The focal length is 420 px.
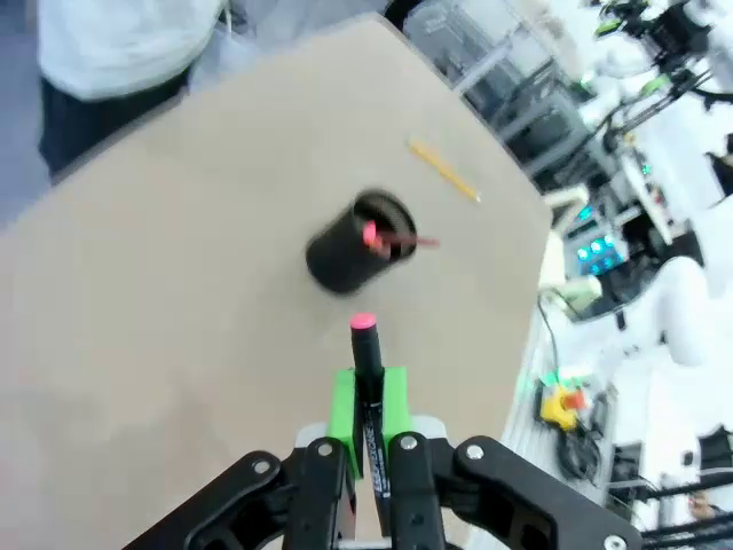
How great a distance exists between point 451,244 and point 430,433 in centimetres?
53.9

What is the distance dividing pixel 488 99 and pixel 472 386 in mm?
2497

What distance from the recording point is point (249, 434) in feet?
1.189

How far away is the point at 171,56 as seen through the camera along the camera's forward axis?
490 mm

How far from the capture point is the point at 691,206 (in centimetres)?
190.1

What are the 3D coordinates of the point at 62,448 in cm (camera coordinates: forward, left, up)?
(25.9, 25.6, -13.6)

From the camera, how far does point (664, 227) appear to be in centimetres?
209.4

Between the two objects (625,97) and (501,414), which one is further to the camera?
(625,97)

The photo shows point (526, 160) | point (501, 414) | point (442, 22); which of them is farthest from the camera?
point (442, 22)

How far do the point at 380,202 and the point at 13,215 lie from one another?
1285 mm

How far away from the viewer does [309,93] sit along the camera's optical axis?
56.6 centimetres

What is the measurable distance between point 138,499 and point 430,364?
373mm

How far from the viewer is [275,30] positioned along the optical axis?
1.933 meters

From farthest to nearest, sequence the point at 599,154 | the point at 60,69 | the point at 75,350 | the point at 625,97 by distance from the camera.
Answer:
1. the point at 599,154
2. the point at 625,97
3. the point at 60,69
4. the point at 75,350

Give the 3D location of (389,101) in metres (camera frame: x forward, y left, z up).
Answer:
(0.677, -0.035, 0.321)

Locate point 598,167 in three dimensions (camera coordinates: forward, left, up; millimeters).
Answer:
(2225, -1408, 724)

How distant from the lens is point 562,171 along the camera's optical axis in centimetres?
255.3

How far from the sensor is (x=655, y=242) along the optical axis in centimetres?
273.9

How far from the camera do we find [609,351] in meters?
0.797

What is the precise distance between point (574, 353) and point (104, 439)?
901 mm

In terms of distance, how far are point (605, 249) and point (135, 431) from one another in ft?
9.572

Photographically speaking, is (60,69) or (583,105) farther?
(583,105)
